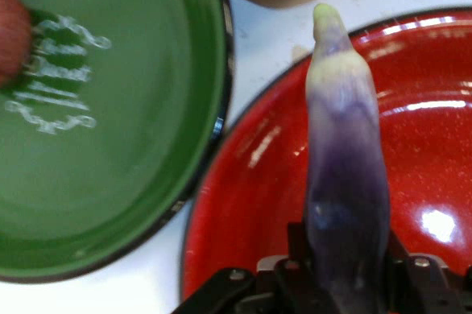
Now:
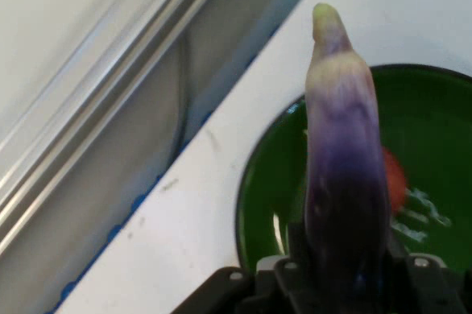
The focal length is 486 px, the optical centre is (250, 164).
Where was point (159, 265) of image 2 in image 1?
out of view
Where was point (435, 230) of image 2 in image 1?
[92, 62]
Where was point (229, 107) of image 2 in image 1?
out of view
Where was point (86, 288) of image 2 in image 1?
out of view
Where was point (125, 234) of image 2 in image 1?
out of view
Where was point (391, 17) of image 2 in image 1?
out of view
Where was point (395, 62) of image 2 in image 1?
out of view
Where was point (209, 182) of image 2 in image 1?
out of view
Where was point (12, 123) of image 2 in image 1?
out of view
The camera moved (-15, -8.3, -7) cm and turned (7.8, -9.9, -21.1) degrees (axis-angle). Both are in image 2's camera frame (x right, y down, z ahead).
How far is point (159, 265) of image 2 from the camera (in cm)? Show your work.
Match in image 1: out of view, so can't triangulate
Depth ≈ 41.0 cm
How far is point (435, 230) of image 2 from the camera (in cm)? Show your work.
Match in image 1: (92, 62)
Lens distortion: small
Without the rotation = (92, 62) rotated by (-7.8, 9.9, 21.1) degrees = (214, 98)
Disparity in x = 214 - 435 = -221 px
Pixels from centre = 214 - 250 = -36 px
Depth = (focal length * move right - pixels from centre * move ahead) / disparity = (486 * (-15) - (-36) * (-7)) / (-221) = (-7290 - 252) / (-221) = -7542 / (-221) = 34.1 cm
